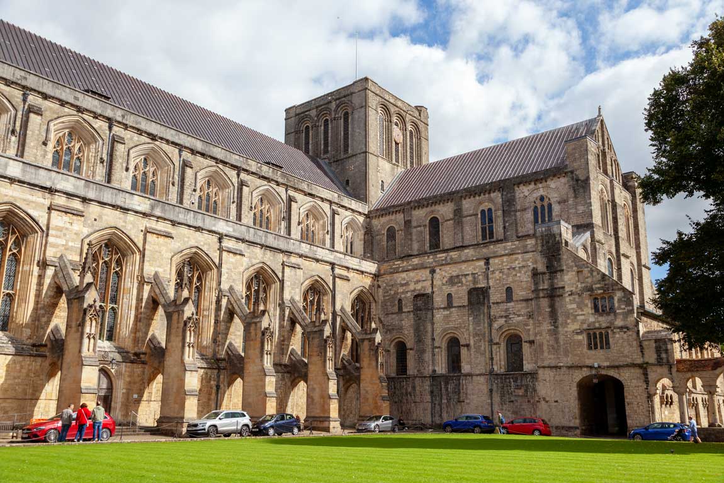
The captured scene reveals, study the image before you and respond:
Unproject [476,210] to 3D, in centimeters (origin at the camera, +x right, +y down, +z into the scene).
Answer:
(743, -199, 4409)

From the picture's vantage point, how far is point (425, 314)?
40.2m

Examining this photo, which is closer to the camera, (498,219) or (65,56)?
(65,56)

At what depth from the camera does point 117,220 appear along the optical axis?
2905cm

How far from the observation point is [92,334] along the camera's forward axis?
81.3 feet

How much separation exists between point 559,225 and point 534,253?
2.05 meters

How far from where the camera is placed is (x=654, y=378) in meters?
31.8

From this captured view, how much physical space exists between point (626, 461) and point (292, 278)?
22830mm

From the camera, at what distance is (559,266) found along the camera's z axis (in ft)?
117

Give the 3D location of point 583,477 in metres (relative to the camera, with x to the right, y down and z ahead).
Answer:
(4.18, 4.46, 12.88)

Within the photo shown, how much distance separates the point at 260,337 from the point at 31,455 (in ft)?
52.4

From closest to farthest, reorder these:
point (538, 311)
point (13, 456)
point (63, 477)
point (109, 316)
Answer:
point (63, 477)
point (13, 456)
point (109, 316)
point (538, 311)

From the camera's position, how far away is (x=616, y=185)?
140 feet

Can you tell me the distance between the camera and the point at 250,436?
27.5 meters

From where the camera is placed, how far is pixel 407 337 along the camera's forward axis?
1603 inches

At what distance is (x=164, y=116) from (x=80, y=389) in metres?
19.3

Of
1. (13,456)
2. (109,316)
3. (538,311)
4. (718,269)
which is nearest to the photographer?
(13,456)

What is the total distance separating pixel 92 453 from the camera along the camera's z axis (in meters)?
16.5

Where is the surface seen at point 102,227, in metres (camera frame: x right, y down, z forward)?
(-10.81, -0.60, 28.39)

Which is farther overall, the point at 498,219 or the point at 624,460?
the point at 498,219

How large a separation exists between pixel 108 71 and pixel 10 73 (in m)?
8.42

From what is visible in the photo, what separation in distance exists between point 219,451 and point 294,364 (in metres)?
17.2

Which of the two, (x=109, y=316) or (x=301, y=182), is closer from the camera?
(x=109, y=316)
